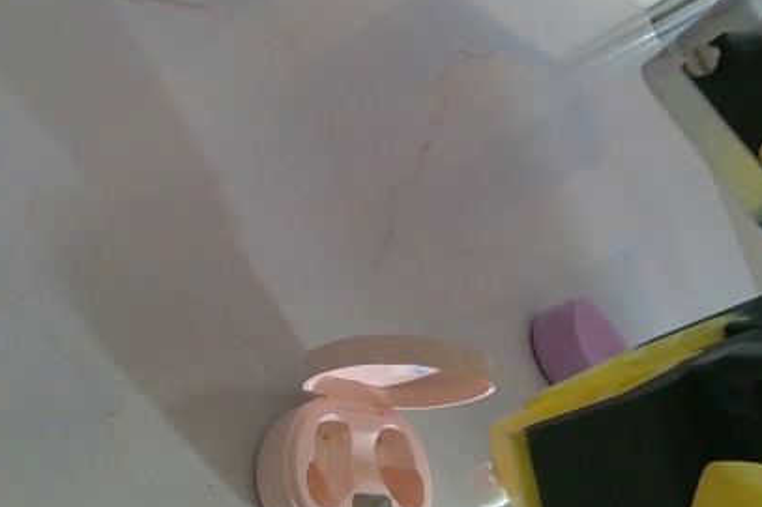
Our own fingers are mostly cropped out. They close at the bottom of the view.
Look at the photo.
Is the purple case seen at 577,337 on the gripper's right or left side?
Right

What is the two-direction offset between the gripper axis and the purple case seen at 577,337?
Right 11.2 centimeters, down 10.7 centimeters

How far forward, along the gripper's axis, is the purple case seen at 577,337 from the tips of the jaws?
About 19.7 centimeters

